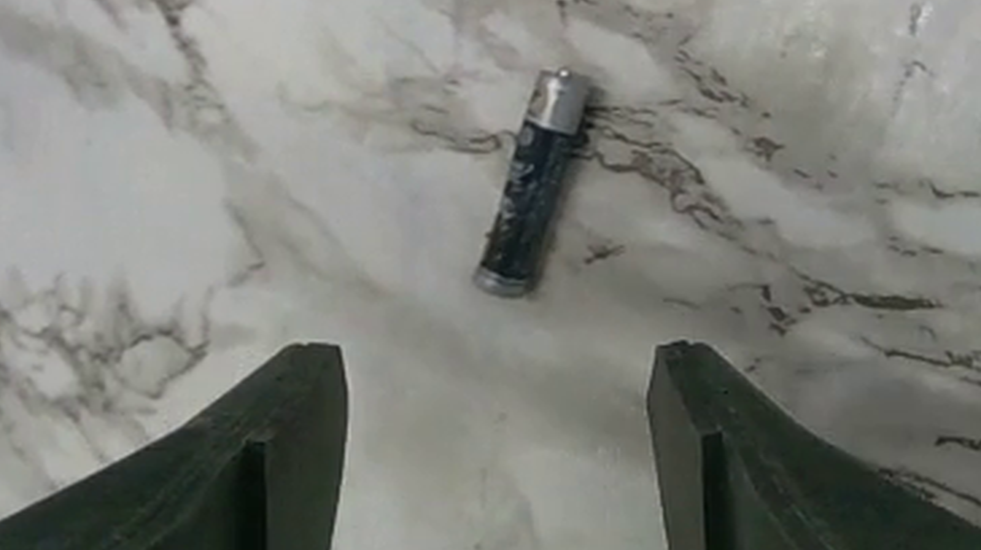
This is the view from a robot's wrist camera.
How far do I shift left or right to line up with the slim dark battery (cm)?
Right: 0.8 cm
would 2.4 cm of forward travel leave the gripper short of the slim dark battery
Yes
